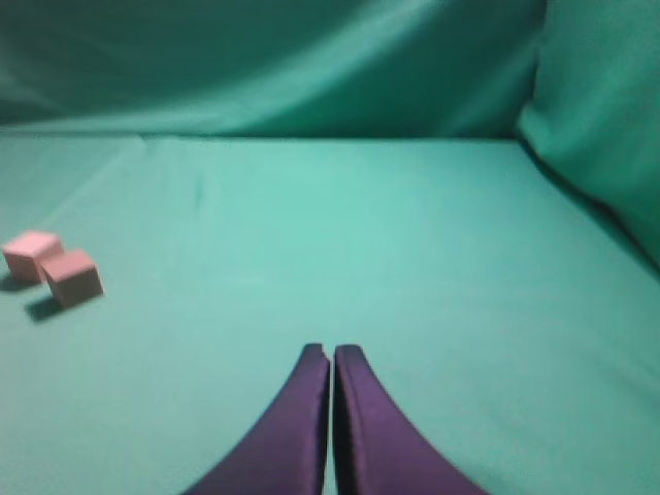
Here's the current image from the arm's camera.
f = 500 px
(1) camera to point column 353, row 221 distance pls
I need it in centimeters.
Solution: 48.1 centimeters.
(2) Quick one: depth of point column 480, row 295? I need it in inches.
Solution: 14.9 inches.
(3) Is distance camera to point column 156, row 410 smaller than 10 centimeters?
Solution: No.
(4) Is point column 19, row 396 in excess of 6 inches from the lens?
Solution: Yes.
